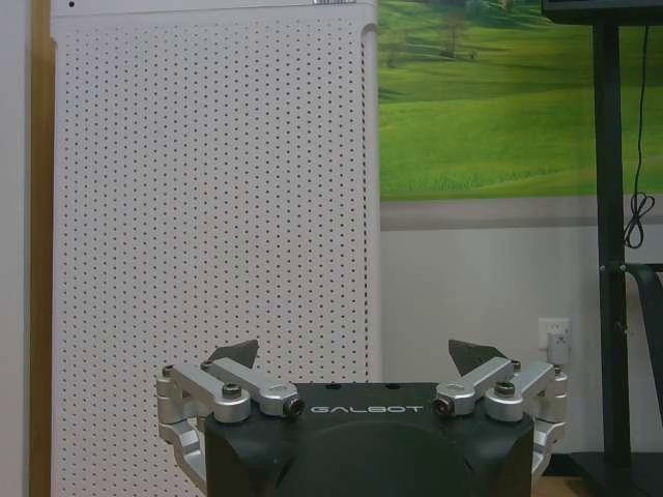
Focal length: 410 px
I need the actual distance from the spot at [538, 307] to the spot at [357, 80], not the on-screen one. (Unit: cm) Around 83.8 cm.
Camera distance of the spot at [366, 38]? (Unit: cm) The depth is 65.8 cm.
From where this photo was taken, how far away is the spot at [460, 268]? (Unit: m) 1.154 m or so.
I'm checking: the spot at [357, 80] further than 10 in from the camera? Yes
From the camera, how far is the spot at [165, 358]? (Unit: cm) About 65.4 cm.
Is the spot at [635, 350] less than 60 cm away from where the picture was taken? No
